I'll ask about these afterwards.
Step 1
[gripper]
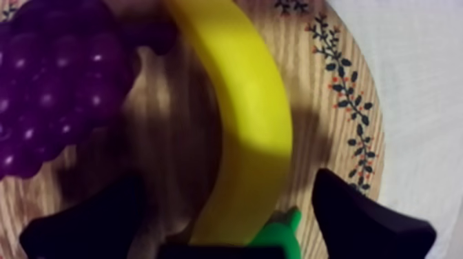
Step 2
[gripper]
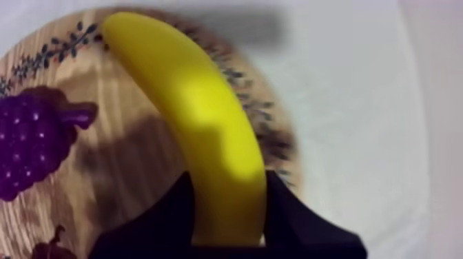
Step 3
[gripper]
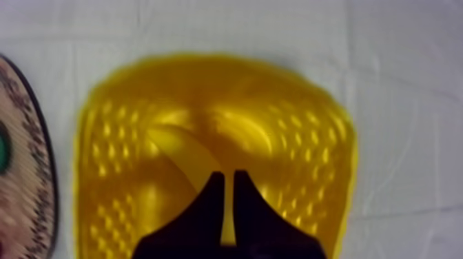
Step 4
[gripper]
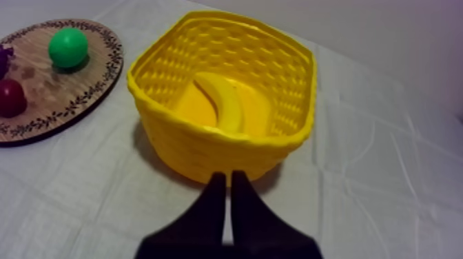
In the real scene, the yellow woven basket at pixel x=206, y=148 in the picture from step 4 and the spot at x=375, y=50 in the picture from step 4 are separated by 56 cm, point to point.
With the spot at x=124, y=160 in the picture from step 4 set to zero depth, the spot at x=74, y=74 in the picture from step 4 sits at 6 cm.
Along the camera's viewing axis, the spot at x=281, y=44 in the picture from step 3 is 27 cm out.
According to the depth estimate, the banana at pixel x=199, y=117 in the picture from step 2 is 11 cm from the camera.
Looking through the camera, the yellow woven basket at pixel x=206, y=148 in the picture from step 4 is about 22 cm away.
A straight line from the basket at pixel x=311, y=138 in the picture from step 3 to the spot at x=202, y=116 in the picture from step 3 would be 10 cm long.
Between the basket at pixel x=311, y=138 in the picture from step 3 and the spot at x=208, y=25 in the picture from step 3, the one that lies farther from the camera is the spot at x=208, y=25 in the picture from step 3.
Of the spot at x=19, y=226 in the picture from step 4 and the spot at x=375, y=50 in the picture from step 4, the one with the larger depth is the spot at x=375, y=50 in the picture from step 4.
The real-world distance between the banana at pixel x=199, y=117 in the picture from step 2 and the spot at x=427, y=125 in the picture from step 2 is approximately 32 cm.
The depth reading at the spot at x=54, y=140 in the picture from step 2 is 14 cm.
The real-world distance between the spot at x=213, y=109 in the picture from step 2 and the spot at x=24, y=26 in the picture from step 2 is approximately 18 cm.
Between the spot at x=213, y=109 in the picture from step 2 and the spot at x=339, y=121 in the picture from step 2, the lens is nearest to the spot at x=213, y=109 in the picture from step 2.
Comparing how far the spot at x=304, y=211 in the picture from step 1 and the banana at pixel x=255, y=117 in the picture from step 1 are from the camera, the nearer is the banana at pixel x=255, y=117 in the picture from step 1.
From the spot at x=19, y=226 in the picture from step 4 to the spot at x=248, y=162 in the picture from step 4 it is 25 cm.
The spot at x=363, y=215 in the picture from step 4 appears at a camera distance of 32 cm.
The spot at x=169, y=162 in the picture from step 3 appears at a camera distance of 25 cm.
